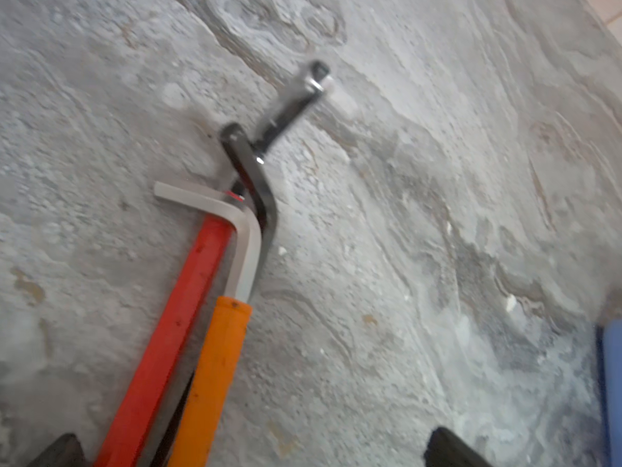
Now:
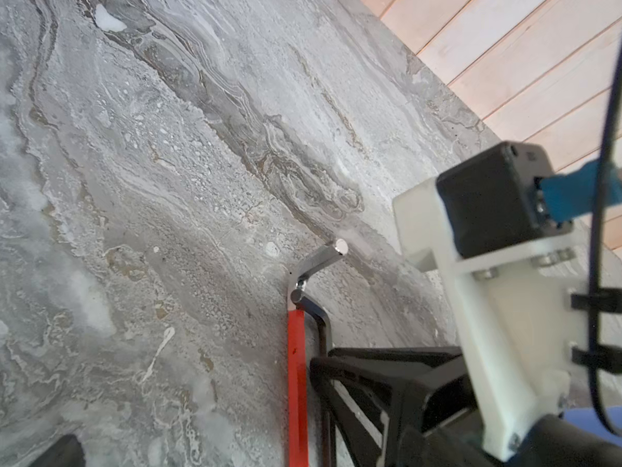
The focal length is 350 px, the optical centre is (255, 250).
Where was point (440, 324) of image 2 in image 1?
[455, 216]
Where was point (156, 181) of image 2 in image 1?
out of view
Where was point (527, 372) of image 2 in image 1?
moved
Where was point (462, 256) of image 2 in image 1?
moved
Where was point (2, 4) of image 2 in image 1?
out of view
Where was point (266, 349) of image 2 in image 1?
[157, 261]
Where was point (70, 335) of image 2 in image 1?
out of view
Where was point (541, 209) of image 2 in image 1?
moved
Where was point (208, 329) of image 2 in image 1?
[34, 231]
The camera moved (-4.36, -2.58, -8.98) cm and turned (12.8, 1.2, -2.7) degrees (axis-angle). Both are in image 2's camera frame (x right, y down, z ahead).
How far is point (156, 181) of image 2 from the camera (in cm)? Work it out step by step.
In image 1: out of view, so can't triangulate
Estimated depth ≈ 21.1 cm
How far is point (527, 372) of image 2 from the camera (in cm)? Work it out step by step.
In image 1: it moved, so can't triangulate
Estimated depth ≈ 12.1 cm
